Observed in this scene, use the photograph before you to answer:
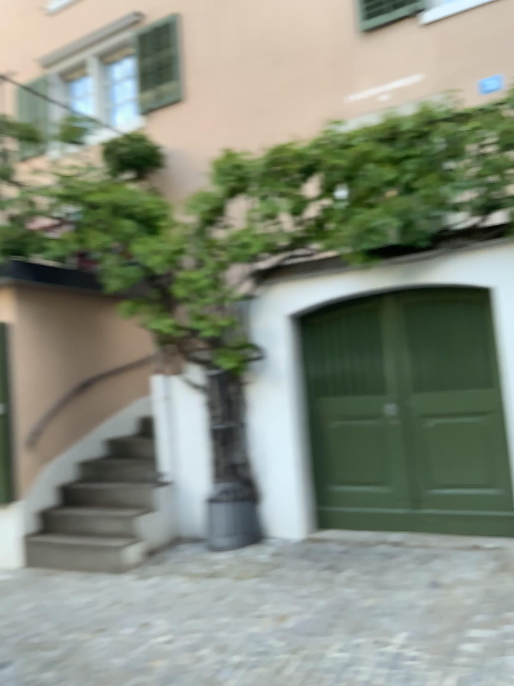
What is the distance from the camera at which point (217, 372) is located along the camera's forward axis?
195 inches

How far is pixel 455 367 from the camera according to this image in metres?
4.38

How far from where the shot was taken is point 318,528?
4.82m

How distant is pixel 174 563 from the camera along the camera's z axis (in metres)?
4.56

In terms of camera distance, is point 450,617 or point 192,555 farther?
point 192,555

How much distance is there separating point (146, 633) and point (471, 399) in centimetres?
273

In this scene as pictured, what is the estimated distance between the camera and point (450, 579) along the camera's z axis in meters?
3.57

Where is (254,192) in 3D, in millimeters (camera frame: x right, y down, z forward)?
(-21, -1244, 4789)

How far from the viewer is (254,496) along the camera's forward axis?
495cm

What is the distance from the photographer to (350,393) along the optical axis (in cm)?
478

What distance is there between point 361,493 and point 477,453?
0.97 m

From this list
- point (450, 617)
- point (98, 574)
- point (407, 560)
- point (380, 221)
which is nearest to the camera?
point (450, 617)

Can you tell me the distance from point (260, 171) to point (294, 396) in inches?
74.9

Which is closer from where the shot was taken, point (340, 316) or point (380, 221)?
point (380, 221)

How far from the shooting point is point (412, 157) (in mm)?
4313

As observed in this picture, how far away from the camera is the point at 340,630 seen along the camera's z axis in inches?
124

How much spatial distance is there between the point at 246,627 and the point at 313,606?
42cm

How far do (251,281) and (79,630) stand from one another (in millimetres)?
2872

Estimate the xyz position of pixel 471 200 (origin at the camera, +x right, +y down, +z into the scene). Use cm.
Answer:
(148, -98, 398)

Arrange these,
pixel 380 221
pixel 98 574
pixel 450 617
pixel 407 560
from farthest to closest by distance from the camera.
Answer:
pixel 98 574 > pixel 380 221 > pixel 407 560 > pixel 450 617

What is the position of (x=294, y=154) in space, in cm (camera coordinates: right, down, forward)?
(31, -152, 468)

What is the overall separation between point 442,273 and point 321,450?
1.74 m

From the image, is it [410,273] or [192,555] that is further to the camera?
[192,555]
